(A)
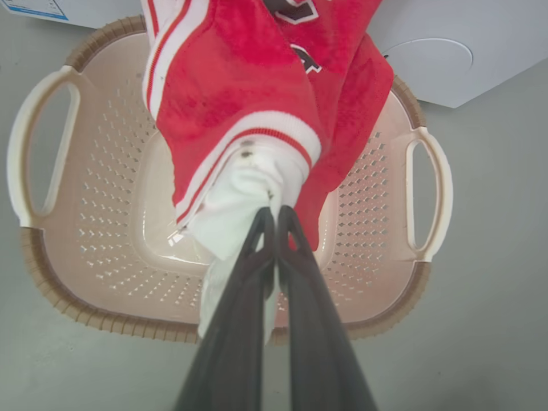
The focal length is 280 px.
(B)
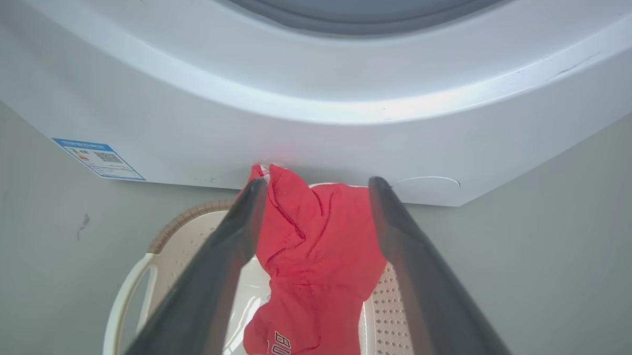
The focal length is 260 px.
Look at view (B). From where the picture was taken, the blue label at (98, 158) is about 35.8 centimetres away.
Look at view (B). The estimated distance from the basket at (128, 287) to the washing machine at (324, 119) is 23.5 centimetres.
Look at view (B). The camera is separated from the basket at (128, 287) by 23.1 centimetres.
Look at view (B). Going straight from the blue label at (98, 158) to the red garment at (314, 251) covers 32.2 centimetres.
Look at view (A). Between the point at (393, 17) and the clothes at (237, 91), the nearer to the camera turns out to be the clothes at (237, 91).
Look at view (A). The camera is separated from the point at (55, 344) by 30.6 centimetres.
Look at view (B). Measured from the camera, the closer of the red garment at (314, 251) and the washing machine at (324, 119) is the washing machine.
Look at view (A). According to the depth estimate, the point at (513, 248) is 43.2 centimetres from the camera.
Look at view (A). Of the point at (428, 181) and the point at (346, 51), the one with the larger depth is the point at (428, 181).
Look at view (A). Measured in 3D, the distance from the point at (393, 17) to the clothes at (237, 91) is 22.6 centimetres.
